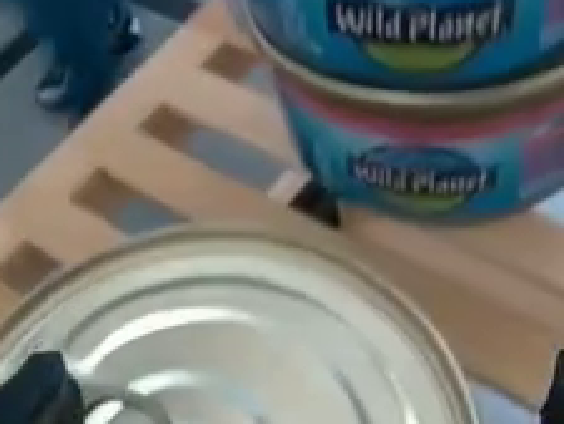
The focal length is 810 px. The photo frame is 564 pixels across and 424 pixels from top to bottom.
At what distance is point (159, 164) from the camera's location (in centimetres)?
21.0

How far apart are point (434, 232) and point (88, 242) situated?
0.273 ft

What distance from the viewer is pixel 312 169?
0.632 feet

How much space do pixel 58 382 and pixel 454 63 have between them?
0.289 feet

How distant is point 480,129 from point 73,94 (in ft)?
5.349

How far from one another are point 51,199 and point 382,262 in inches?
3.46

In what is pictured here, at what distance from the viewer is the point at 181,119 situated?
22.4cm

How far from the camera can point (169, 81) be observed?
228 mm

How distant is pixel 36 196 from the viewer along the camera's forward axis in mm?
210

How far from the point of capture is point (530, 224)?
18.1 cm

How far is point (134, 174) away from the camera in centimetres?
21.0

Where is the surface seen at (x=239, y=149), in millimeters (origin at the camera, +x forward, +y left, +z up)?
(216, 12, 16)

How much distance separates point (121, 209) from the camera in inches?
8.17

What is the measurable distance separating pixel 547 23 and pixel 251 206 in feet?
0.271

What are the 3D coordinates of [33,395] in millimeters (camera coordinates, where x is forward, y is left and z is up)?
(90, 28, -21)

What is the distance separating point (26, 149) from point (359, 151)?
1.550 meters

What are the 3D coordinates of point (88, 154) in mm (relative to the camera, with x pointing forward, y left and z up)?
(217, 52, 15)

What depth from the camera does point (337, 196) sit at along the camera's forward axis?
0.192 metres
